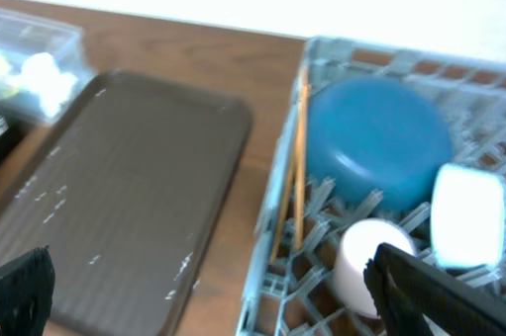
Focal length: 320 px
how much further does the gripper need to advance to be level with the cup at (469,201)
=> Approximately 8.1 inches
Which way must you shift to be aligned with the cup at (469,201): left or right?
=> Right
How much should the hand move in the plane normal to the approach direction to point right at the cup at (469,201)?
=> Right: 10.5 inches / down: 4.1 inches
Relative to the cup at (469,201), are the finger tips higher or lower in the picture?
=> Lower
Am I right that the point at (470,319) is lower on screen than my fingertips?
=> Yes
